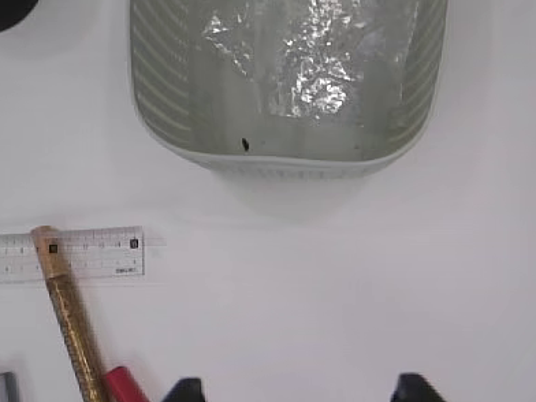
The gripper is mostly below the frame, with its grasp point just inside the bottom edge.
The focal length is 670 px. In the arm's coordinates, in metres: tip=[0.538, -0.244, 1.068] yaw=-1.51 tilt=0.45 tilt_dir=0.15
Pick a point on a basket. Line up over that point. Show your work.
Basket: pixel (196, 103)
Going straight down, the gripper lands at: (306, 306)
Offset right in the image ≈ -0.068 m
Offset up in the image ≈ 0.124 m
Image right, in the arm's axes = (cos(yaw), sin(yaw)) = (cos(-1.51), sin(-1.51)) = (0.061, -0.998)
Image up, in the arm's axes = (-sin(yaw), cos(yaw)) = (0.998, 0.061)
Move = offset right * image right + offset up * image up = -0.068 * (0.061, -0.998) + 0.124 * (0.998, 0.061) = (0.120, 0.075) m
New position = tip + move = (0.538, -0.244) + (0.120, 0.075) = (0.658, -0.169) m
Distance to move = sqrt(0.120^2 + 0.075^2) = 0.142 m
Already lined up (within 0.02 m)? 0.142 >= 0.02, so no
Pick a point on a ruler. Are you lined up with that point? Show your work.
Ruler: pixel (114, 252)
Going straight down, the gripper lands at: (306, 306)
Offset right in the image ≈ -0.117 m
Offset up in the image ≈ 0.033 m
Image right, in the arm's axes = (cos(yaw), sin(yaw)) = (cos(-1.51), sin(-1.51)) = (0.061, -0.998)
Image up, in the arm's axes = (-sin(yaw), cos(yaw)) = (0.998, 0.061)
Move = offset right * image right + offset up * image up = -0.117 * (0.061, -0.998) + 0.033 * (0.998, 0.061) = (0.026, 0.119) m
New position = tip + move = (0.538, -0.244) + (0.026, 0.119) = (0.564, -0.125) m
Distance to move = sqrt(0.026^2 + 0.119^2) = 0.122 m
Lined up (within 0.02 m)? 0.122 >= 0.02, so no
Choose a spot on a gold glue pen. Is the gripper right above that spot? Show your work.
Gold glue pen: pixel (66, 297)
Going straight down, the gripper lands at: (306, 306)
Offset right in the image ≈ -0.142 m
Offset up in the image ≈ 0.006 m
Image right, in the arm's axes = (cos(yaw), sin(yaw)) = (cos(-1.51), sin(-1.51)) = (0.061, -0.998)
Image up, in the arm's axes = (-sin(yaw), cos(yaw)) = (0.998, 0.061)
Move = offset right * image right + offset up * image up = -0.142 * (0.061, -0.998) + 0.006 * (0.998, 0.061) = (-0.003, 0.142) m
New position = tip + move = (0.538, -0.244) + (-0.003, 0.142) = (0.535, -0.102) m
Distance to move = sqrt((-0.003)^2 + 0.142^2) = 0.142 m
Lined up (within 0.02 m)? 0.142 >= 0.02, so no
